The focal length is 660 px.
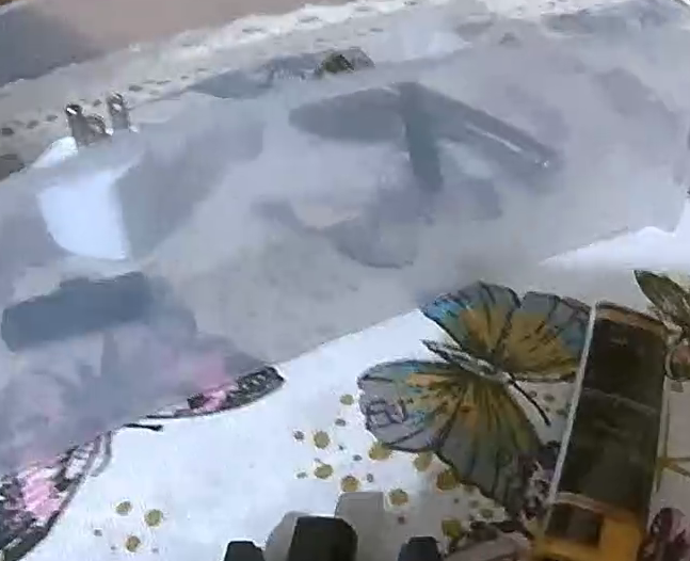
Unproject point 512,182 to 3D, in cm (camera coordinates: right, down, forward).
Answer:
(4.3, -2.6, 16.4)

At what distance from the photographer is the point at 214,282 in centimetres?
13.9

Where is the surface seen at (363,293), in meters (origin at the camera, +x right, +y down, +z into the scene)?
(0.005, 0.003, 0.165)

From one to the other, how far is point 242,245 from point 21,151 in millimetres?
182

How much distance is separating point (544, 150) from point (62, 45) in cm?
19.3

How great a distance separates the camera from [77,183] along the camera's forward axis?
0.107 metres

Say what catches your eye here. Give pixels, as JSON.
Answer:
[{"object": "clear plastic box", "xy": [226, 219]}]

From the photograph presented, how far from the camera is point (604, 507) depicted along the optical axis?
12.3 centimetres

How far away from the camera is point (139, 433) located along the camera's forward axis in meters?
0.149

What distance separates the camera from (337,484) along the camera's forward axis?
14.0 cm

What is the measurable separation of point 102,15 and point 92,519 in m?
0.198

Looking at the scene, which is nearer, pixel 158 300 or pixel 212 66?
pixel 158 300

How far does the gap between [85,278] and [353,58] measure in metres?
0.231

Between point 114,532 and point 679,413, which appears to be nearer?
point 114,532

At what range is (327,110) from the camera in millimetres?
125

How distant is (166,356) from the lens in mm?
145

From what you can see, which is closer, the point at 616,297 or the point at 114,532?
the point at 114,532

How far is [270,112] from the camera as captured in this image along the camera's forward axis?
119mm
